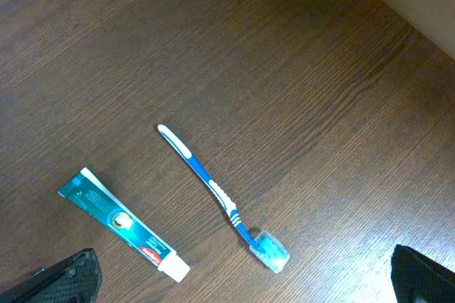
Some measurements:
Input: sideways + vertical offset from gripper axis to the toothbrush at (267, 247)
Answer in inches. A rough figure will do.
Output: 1 to the right and 5 down
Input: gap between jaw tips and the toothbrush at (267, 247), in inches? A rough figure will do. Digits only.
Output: 7
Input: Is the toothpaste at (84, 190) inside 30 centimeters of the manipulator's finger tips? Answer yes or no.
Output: Yes
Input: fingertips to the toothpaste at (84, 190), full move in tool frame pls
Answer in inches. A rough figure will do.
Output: 6 to the left, 3 down and 7 forward
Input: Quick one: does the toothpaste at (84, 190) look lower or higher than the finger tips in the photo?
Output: Higher
